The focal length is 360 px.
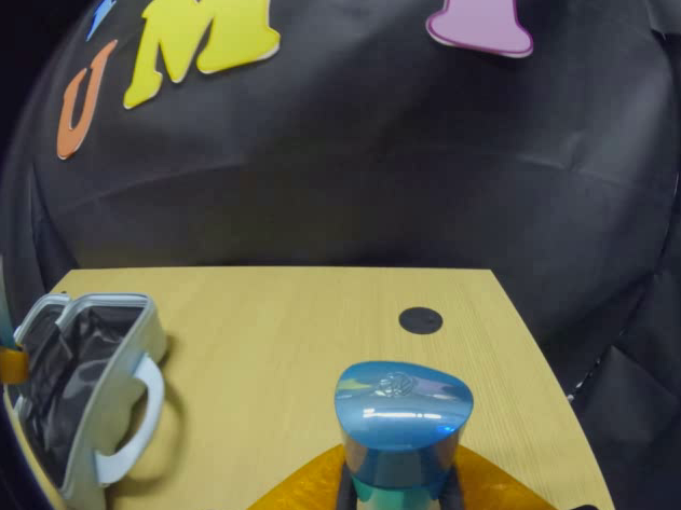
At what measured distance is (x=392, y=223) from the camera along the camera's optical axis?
0.616 meters

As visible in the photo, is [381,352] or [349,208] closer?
[381,352]

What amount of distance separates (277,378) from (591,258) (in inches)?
25.49

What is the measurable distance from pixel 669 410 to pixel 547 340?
37.6 cm

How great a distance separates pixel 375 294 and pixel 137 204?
1.693 feet

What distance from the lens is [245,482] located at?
0.785ft

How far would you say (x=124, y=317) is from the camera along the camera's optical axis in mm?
434

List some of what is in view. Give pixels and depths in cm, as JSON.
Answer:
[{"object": "bottle", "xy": [402, 450], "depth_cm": 7.7}]

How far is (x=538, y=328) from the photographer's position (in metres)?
0.695

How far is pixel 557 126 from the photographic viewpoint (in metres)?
0.504

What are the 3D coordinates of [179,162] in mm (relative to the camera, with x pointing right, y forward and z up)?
(-302, 601, 208)

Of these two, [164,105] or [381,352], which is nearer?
[381,352]

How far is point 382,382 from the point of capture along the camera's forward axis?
0.095 metres

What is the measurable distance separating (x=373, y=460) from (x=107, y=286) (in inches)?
28.82

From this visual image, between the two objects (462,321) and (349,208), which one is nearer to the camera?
(462,321)

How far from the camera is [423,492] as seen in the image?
9.1cm

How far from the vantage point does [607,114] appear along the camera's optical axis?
0.473 m

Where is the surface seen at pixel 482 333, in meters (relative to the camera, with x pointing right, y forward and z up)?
(0.188, 0.431, -0.114)
